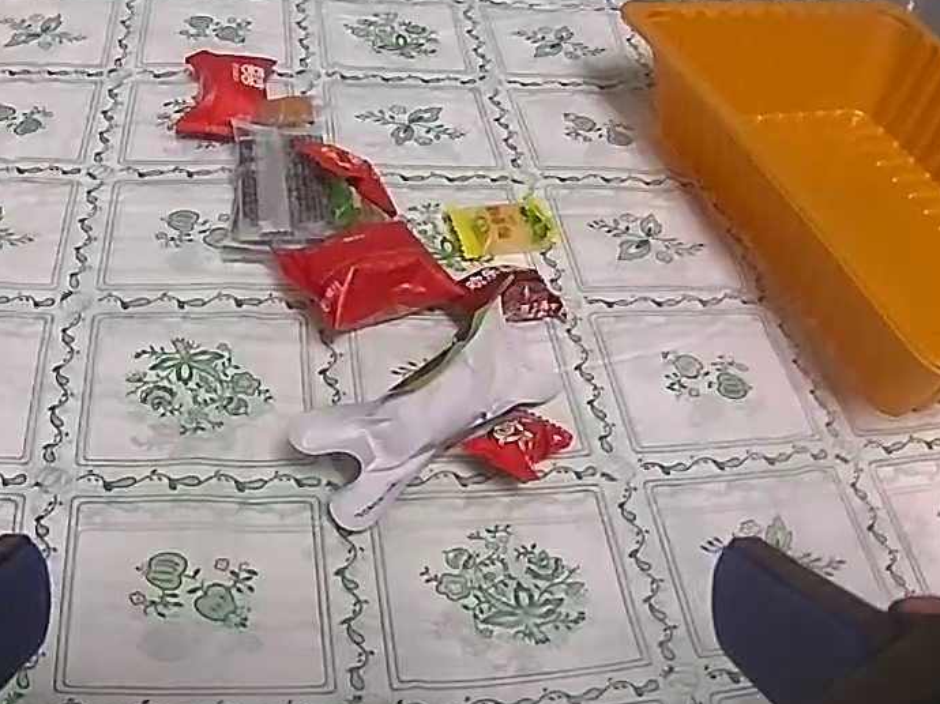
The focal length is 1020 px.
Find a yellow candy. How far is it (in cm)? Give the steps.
Location: (495, 228)
Edge pixels: (447, 237), (555, 223)
Size in pixels = √((555 - 447)² + (237 - 223)²) = 109 px
Actual size ≈ 5.1 cm
Distance from the camera = focal length × actual size / size in pixels = 1020 × 5.1 / 109 = 47.7 cm
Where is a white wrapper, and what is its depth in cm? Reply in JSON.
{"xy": [420, 418], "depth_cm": 35.2}
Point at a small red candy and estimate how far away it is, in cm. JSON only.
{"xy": [518, 447], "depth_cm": 34.8}
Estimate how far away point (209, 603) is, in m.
0.312
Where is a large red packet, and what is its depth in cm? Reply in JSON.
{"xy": [368, 279], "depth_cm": 39.4}
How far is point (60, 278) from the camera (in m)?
0.411
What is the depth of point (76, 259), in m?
0.421
